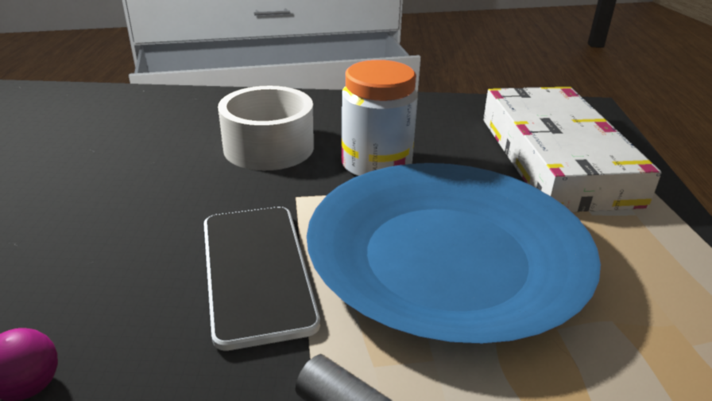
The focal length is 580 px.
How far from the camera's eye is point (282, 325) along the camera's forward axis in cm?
37.3

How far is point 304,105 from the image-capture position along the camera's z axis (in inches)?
22.24

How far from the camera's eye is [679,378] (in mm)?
355

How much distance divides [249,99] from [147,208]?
164 millimetres

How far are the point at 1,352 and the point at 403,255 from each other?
0.868 feet

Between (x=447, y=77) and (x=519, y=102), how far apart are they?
188.0 centimetres

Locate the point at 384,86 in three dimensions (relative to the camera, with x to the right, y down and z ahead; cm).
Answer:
(2.4, -9.6, 48.8)

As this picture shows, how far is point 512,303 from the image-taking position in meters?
0.40

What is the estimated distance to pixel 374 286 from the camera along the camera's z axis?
1.338 ft

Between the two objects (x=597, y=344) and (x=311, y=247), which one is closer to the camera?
(x=597, y=344)

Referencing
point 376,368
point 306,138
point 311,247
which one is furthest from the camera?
point 306,138

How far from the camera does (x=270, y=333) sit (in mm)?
367

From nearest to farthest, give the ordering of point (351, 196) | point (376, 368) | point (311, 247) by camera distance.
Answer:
point (376, 368)
point (311, 247)
point (351, 196)

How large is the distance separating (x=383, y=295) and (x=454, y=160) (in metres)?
0.22

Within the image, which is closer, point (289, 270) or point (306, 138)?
point (289, 270)

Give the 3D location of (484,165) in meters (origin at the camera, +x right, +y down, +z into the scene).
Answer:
(0.126, -0.035, 0.572)

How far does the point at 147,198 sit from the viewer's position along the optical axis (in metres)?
0.51

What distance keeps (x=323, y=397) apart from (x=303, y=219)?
0.20 meters

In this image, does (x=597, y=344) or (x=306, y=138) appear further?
(x=306, y=138)

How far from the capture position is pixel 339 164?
567 millimetres

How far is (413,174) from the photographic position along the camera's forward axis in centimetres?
51.3

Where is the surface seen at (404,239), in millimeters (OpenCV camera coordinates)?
(39, 31, 459)

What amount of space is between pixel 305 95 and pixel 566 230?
0.930 ft
